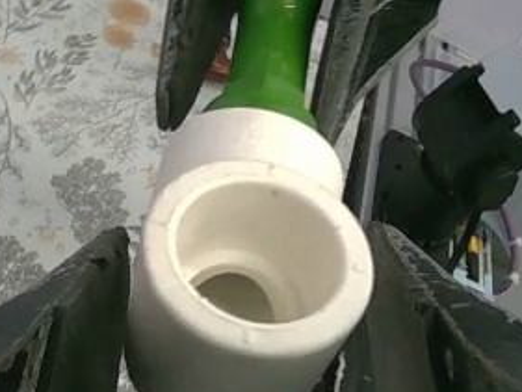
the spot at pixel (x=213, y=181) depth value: 4.3 inches
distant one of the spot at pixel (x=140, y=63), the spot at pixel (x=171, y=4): the spot at pixel (x=140, y=63)
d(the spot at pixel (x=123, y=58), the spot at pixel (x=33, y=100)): 3.9 inches
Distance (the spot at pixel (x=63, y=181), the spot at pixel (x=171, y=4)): 14.2 inches
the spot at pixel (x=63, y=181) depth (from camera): 20.2 inches
